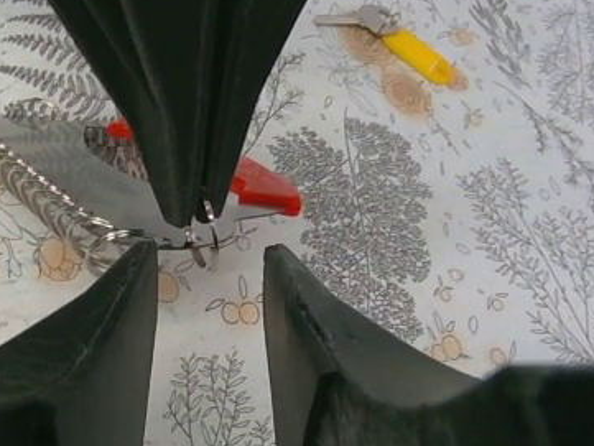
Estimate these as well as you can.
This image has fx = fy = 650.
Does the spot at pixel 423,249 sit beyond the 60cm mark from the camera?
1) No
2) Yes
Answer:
1
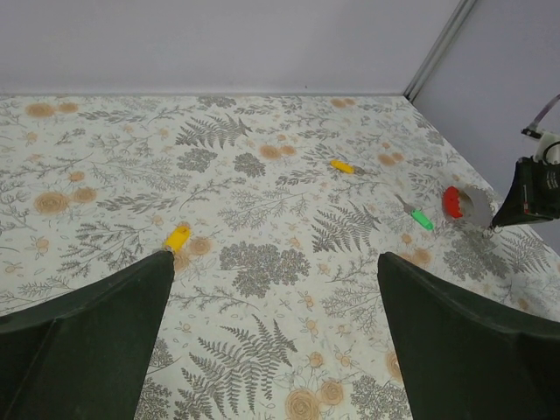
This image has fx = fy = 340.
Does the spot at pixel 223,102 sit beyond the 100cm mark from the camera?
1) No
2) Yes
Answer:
1
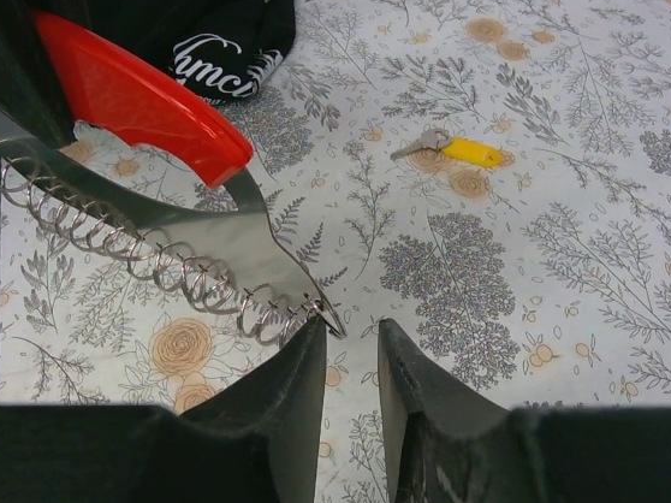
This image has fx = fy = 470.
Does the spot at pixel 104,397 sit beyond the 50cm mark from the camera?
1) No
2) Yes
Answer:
1
